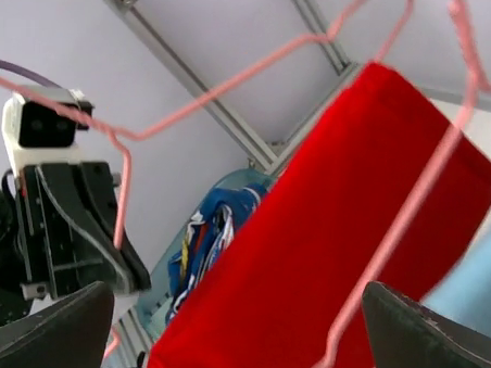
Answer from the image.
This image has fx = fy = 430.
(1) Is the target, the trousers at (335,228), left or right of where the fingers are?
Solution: Right for the trousers at (335,228).
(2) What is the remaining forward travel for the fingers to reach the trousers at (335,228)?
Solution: I'd say 13.3 centimeters.
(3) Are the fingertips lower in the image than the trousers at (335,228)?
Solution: Yes.
